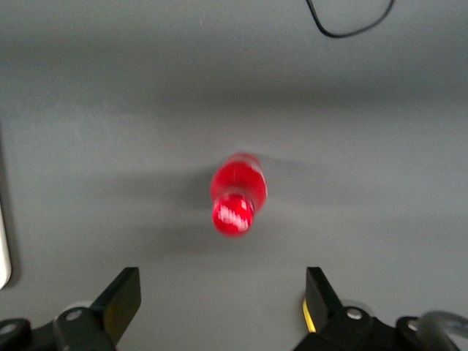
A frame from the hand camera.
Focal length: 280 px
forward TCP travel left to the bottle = 37 millimeters
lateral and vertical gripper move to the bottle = 7 millimeters right / 38 millimeters up
